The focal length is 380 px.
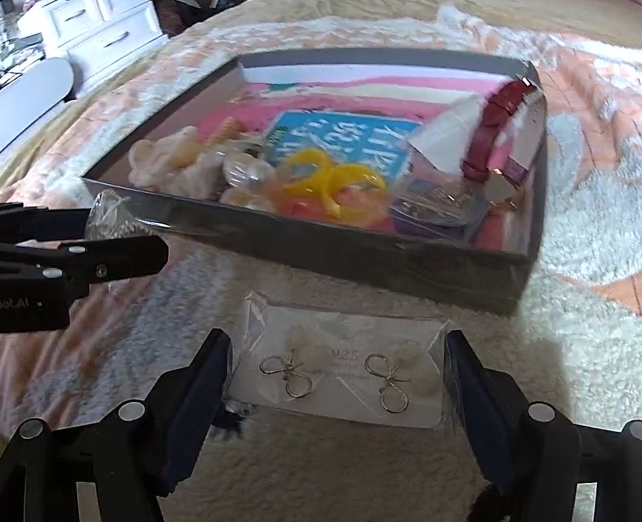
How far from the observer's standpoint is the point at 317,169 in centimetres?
22.0

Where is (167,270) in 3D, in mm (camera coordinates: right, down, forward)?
(-90, 6, 206)

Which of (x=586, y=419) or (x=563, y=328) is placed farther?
(x=563, y=328)

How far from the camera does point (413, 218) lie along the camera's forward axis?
0.17 metres

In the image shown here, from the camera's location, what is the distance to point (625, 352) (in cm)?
11.4

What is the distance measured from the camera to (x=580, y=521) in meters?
0.08

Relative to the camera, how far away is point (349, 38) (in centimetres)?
44.2

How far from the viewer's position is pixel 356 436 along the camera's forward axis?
0.12m

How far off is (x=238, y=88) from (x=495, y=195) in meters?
0.30

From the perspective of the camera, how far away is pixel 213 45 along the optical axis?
1.798ft

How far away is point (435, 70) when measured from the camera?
285mm

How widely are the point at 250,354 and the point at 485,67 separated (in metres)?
0.29

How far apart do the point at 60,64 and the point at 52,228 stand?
1.32 metres

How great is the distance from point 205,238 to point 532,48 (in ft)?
1.32

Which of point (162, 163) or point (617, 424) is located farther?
point (162, 163)

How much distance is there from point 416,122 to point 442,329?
19.0 centimetres

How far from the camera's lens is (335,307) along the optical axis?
0.17 metres

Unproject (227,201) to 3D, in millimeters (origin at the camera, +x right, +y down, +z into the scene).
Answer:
(-52, -33, 203)

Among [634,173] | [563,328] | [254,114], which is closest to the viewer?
[563,328]

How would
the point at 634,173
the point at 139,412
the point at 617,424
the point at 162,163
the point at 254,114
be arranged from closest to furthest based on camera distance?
the point at 139,412, the point at 617,424, the point at 634,173, the point at 162,163, the point at 254,114

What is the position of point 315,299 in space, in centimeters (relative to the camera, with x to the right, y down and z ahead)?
(-0.3, 1.8, 17.4)

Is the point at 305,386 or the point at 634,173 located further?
the point at 634,173

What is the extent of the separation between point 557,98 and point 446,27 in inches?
9.45
